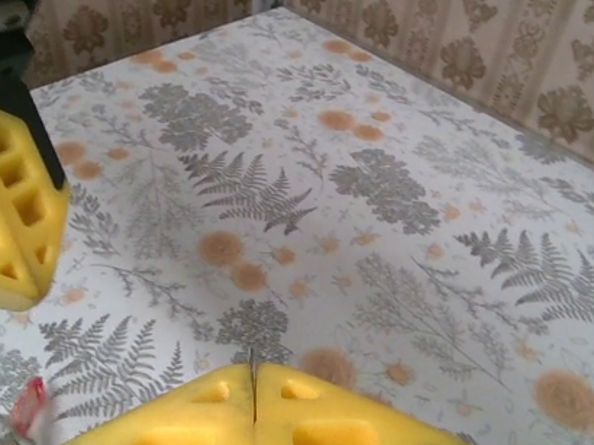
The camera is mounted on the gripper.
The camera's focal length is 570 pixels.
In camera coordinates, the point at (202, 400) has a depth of 7.9 cm.
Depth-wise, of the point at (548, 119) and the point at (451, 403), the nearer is the point at (451, 403).
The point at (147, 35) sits 82.3 cm from the camera.
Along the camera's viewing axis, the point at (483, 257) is 52.6 cm out.
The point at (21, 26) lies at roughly 19.8 cm from the camera.
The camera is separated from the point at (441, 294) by 49.3 cm.
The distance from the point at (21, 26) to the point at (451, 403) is 36.9 cm.
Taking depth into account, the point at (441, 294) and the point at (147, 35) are 59.0 cm apart.
